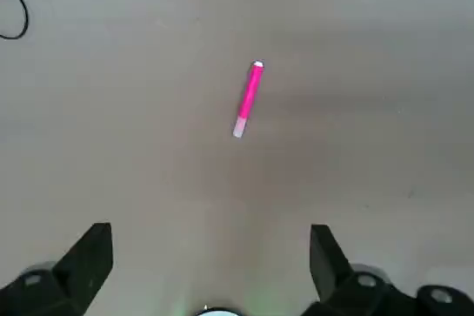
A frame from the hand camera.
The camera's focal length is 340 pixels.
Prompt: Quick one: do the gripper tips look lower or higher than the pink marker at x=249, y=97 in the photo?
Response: Lower.

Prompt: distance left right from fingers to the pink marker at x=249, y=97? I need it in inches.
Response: Right 1.2 inches.

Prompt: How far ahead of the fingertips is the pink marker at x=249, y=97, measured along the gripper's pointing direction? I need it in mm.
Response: 415 millimetres.

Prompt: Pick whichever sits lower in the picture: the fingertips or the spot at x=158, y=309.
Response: The spot at x=158, y=309.

